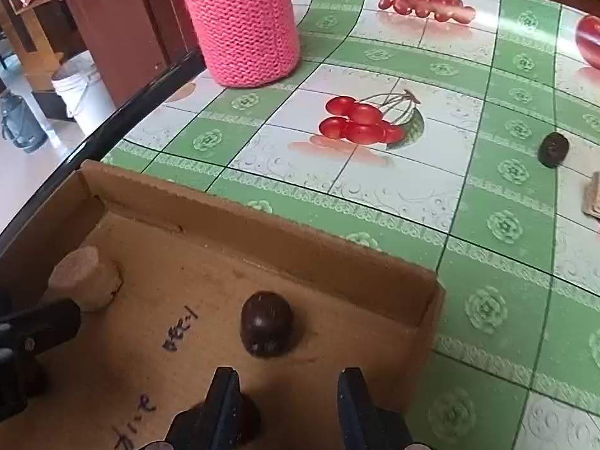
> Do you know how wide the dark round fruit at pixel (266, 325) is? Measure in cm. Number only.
2.2
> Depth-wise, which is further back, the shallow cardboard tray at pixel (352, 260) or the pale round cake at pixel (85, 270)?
pale round cake
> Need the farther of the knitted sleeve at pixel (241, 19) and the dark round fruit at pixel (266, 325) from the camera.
knitted sleeve
